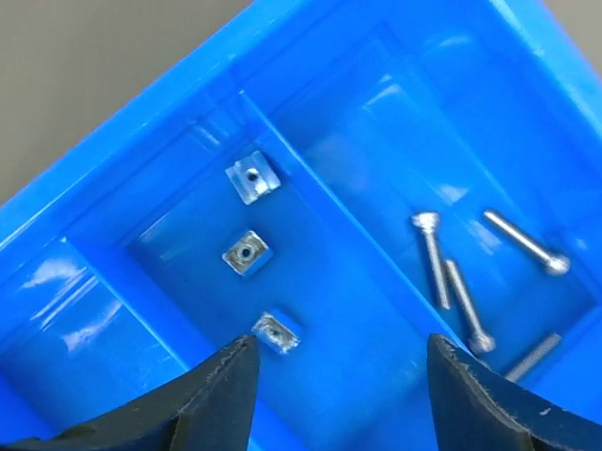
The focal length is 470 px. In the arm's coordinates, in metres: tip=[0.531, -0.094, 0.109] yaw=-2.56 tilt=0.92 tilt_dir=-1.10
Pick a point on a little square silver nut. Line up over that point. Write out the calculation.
Little square silver nut: at (245, 256)
Spot straight below the gripper: (320, 332)
Offset right in the picture ≈ -0.037 m
Offset up in the picture ≈ 0.037 m
Picture right, in the arm's axes = (cos(yaw), sin(yaw)) = (cos(-2.56), sin(-2.56)) = (-0.836, -0.549)
Picture up, in the arm's axes = (-sin(yaw), cos(yaw)) = (0.549, -0.836)
Move = offset right × picture right + offset up × picture up = -0.037 × (-0.836, -0.549) + 0.037 × (0.549, -0.836) = (0.051, -0.011) m
New position = tip + move = (0.531, -0.094) + (0.051, -0.011) = (0.582, -0.105) m
Length of the move = √(0.051² + (-0.011)²) = 0.052 m
Lined up to begin with (within 0.02 m)? 0.052 ≥ 0.02, so no
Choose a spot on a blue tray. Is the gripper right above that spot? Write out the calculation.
Blue tray: at (386, 110)
Spot straight below the gripper: (320, 332)
Offset right in the picture ≈ 0.033 m
Offset up in the picture ≈ 0.111 m
Picture right, in the arm's axes = (cos(yaw), sin(yaw)) = (cos(-2.56), sin(-2.56)) = (-0.836, -0.549)
Picture up, in the arm's axes = (-sin(yaw), cos(yaw)) = (0.549, -0.836)
Move = offset right × picture right + offset up × picture up = 0.033 × (-0.836, -0.549) + 0.111 × (0.549, -0.836) = (0.033, -0.111) m
New position = tip + move = (0.531, -0.094) + (0.033, -0.111) = (0.564, -0.205) m
Length of the move = √(0.033² + (-0.111)²) = 0.116 m
Lined up (within 0.02 m)? 0.116 ≥ 0.02, so no
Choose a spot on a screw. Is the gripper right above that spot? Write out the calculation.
Screw: at (558, 262)
Spot straight below the gripper: (320, 332)
Offset right in the picture ≈ 0.116 m
Offset up in the picture ≈ 0.035 m
Picture right, in the arm's axes = (cos(yaw), sin(yaw)) = (cos(-2.56), sin(-2.56)) = (-0.836, -0.549)
Picture up, in the arm's axes = (-sin(yaw), cos(yaw)) = (0.549, -0.836)
Move = offset right × picture right + offset up × picture up = 0.116 × (-0.836, -0.549) + 0.035 × (0.549, -0.836) = (-0.078, -0.093) m
New position = tip + move = (0.531, -0.094) + (-0.078, -0.093) = (0.453, -0.187) m
Length of the move = √((-0.078)² + (-0.093)²) = 0.121 m
Lined up (within 0.02 m)? 0.121 ≥ 0.02, so no
